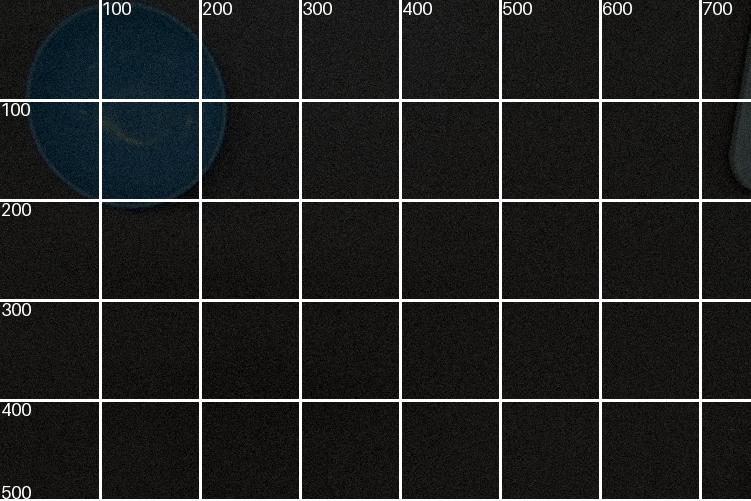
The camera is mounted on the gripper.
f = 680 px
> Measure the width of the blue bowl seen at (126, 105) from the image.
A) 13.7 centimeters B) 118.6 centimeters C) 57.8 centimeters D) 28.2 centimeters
A)
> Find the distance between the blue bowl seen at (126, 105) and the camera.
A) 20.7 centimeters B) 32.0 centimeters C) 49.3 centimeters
C)
